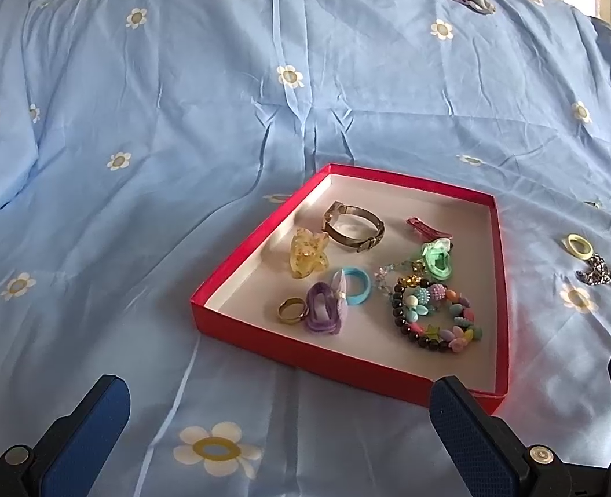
Prompt: Determine whether the surface at x=493, y=408 or the surface at x=545, y=306 is closer to the camera.
Response: The surface at x=493, y=408.

Prompt: Determine whether the surface at x=569, y=292 or the surface at x=327, y=387 is closer to the camera.
Response: The surface at x=327, y=387.

Prompt: Determine whether the surface at x=541, y=393 or the surface at x=474, y=240 is closer to the camera.
Response: The surface at x=541, y=393.

Prompt: Could you estimate how far the surface at x=291, y=423 is from the camera?
Response: 18.5 centimetres.

